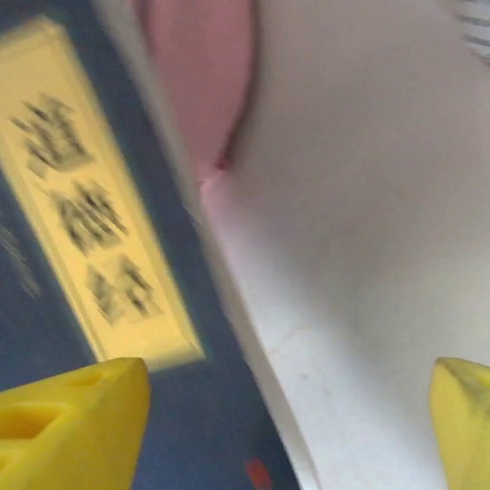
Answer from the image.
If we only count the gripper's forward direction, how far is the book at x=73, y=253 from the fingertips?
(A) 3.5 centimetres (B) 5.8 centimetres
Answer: A
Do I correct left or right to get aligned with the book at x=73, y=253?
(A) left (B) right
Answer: A
